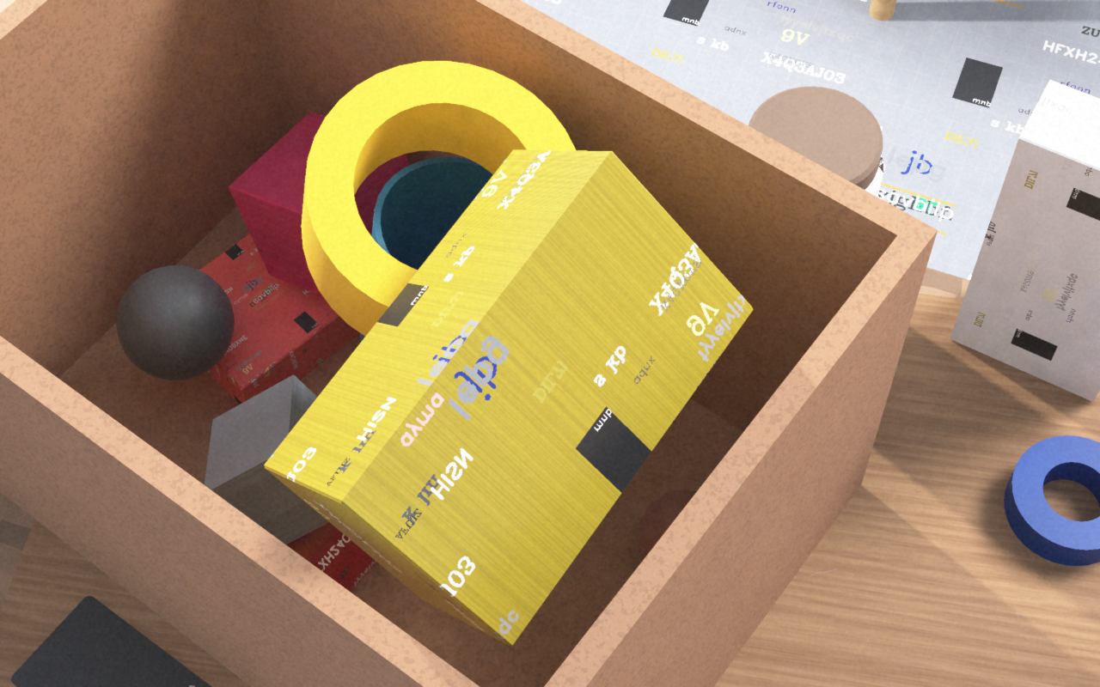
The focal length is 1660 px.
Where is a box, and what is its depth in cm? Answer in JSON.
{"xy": [514, 386], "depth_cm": 58.3}
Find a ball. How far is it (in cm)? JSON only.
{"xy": [175, 323], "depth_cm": 78.9}
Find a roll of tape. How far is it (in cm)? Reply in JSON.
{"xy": [1035, 509], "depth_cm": 79.7}
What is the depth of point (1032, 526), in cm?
79.2
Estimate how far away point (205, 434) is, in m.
0.848
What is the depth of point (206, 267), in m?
0.866
